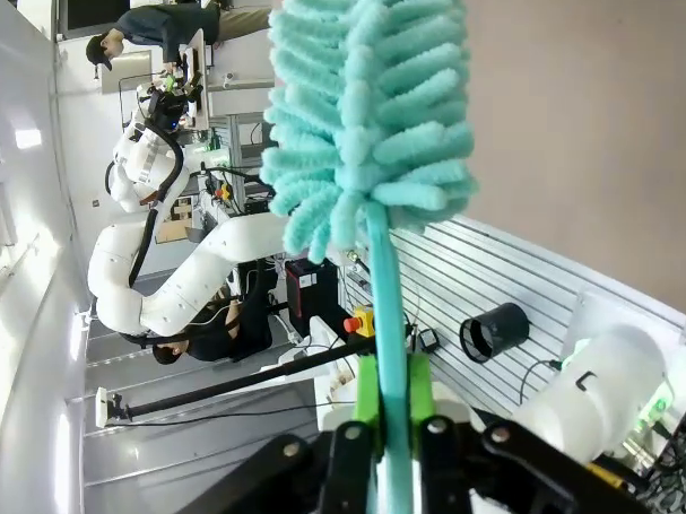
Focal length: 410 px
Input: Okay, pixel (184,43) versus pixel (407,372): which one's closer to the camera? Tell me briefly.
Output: Between pixel (184,43) and pixel (407,372), the one closer to the camera is pixel (407,372).
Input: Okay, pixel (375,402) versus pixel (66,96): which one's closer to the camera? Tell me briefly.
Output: Between pixel (375,402) and pixel (66,96), the one closer to the camera is pixel (375,402).
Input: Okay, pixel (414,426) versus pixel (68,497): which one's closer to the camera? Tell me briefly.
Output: Between pixel (414,426) and pixel (68,497), the one closer to the camera is pixel (414,426).
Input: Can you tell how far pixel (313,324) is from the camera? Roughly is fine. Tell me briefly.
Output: Measured from the camera, pixel (313,324) is 127 cm away.
